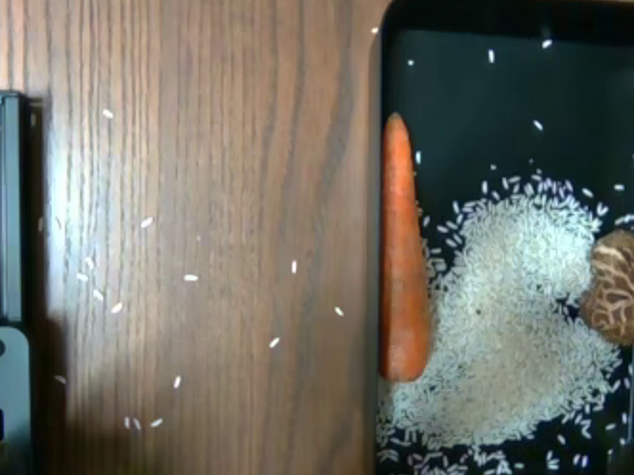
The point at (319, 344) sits 329 mm from the camera.
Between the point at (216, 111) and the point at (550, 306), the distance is 213 mm.
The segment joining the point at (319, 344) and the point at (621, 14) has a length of 232 mm.
